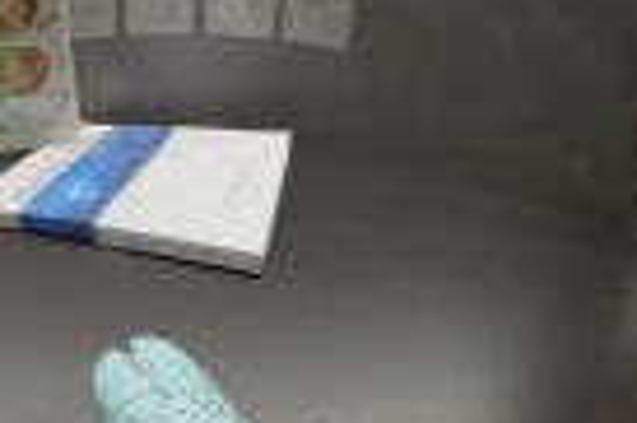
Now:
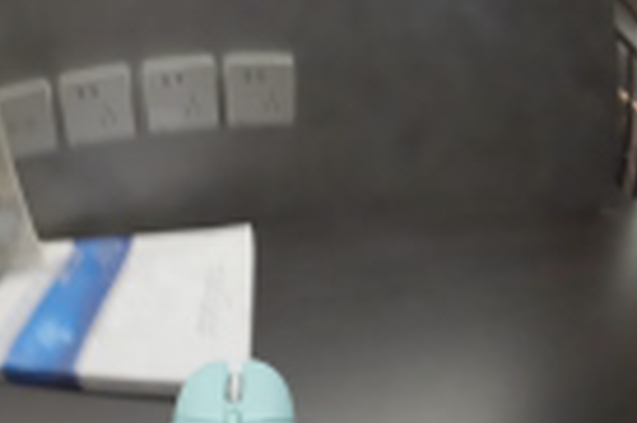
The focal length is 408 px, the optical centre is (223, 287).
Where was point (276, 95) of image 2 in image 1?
[333, 21]
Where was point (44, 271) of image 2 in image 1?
[80, 144]
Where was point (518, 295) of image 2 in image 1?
[539, 256]
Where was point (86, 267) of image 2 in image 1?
[122, 143]
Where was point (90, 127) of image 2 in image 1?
[150, 20]
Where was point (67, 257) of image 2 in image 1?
[105, 134]
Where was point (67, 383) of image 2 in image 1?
[84, 237]
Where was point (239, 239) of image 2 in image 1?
[277, 141]
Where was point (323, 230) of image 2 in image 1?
[359, 157]
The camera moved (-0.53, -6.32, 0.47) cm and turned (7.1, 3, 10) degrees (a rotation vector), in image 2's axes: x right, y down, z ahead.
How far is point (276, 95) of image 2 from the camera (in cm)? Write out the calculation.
Same point in image 1: (333, 21)
Lens distortion: too large to triangulate
Depth by eye ≈ 47.6 cm
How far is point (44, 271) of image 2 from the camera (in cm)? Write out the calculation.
Same point in image 1: (80, 144)
Lens distortion: too large to triangulate
Depth by eye ≈ 44.7 cm
